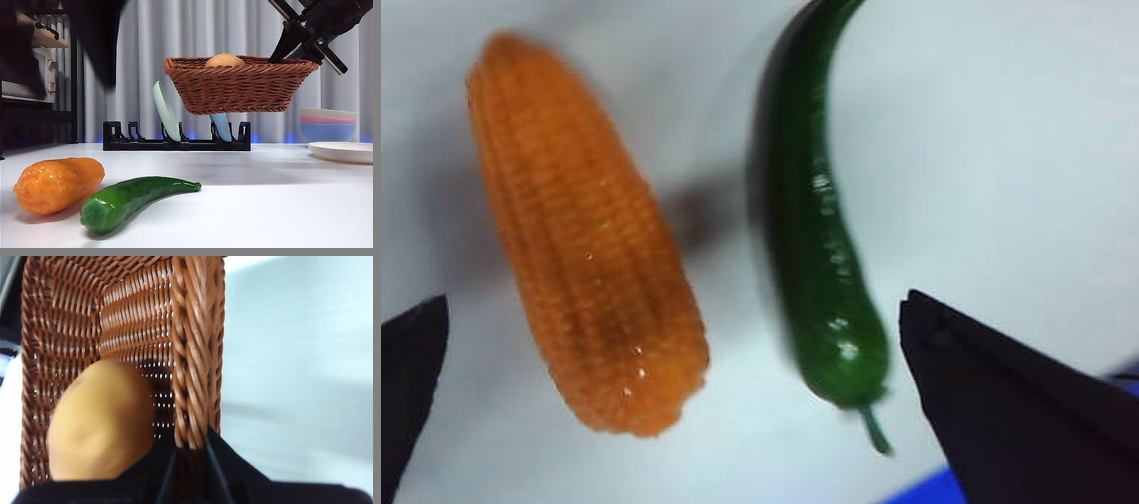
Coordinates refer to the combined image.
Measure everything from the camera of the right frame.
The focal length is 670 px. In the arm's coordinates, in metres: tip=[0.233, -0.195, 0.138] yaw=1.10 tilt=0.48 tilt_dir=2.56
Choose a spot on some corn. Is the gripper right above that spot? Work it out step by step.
Corn: pixel (589, 239)
Spot straight below the gripper: (666, 299)
Gap right in the picture: about -0.022 m
Gap up in the picture: about 0.017 m
Picture right, in the arm's axes = (cos(yaw), sin(yaw)) = (cos(1.10), sin(1.10)) = (0.454, 0.891)
Picture up, in the arm's axes = (-sin(yaw), cos(yaw)) = (-0.891, 0.454)
Move = gap right * picture right + gap up * picture up = -0.022 * (0.454, 0.891) + 0.017 * (-0.891, 0.454) = (-0.025, -0.012) m
Target = tip + move = (0.233, -0.195) + (-0.025, -0.012) = (0.208, -0.207) m
Distance to move = sqrt((-0.025)^2 + (-0.012)^2) = 0.028 m
Lined up (within 0.02 m)? 0.028 >= 0.02, so no
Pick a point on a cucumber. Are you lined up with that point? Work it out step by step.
Cucumber: pixel (816, 207)
Spot straight below the gripper: (666, 299)
Gap right in the picture: about 0.051 m
Gap up in the picture: about 0.028 m
Picture right, in the arm's axes = (cos(yaw), sin(yaw)) = (cos(1.10), sin(1.10)) = (0.454, 0.891)
Picture up, in the arm's axes = (-sin(yaw), cos(yaw)) = (-0.891, 0.454)
Move = gap right * picture right + gap up * picture up = 0.051 * (0.454, 0.891) + 0.028 * (-0.891, 0.454) = (-0.002, 0.058) m
Target = tip + move = (0.233, -0.195) + (-0.002, 0.058) = (0.231, -0.137) m
Distance to move = sqrt((-0.002)^2 + 0.058^2) = 0.058 m
Lined up (within 0.02 m)? 0.058 >= 0.02, so no
